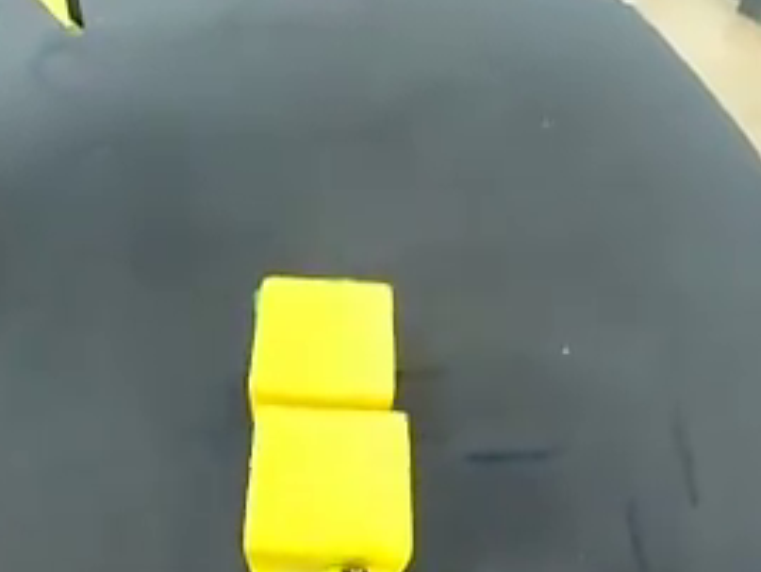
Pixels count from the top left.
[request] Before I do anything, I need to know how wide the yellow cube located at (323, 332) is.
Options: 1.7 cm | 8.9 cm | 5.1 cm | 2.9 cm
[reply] 2.9 cm
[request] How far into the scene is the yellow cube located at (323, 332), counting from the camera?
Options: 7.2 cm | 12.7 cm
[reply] 12.7 cm
